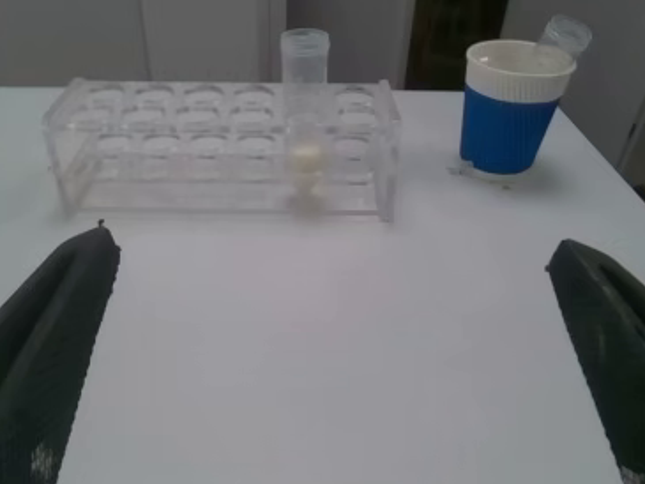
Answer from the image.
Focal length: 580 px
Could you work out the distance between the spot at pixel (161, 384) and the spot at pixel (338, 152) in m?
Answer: 0.200 m
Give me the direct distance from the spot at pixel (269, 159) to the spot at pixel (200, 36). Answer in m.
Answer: 0.887 m
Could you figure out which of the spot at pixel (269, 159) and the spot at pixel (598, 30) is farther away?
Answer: the spot at pixel (598, 30)
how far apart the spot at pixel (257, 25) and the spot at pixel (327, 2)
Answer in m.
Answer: 0.221 m
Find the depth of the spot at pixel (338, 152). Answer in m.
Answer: 0.403 m
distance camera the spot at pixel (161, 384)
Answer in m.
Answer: 0.290 m
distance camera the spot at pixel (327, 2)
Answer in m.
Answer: 1.212 m
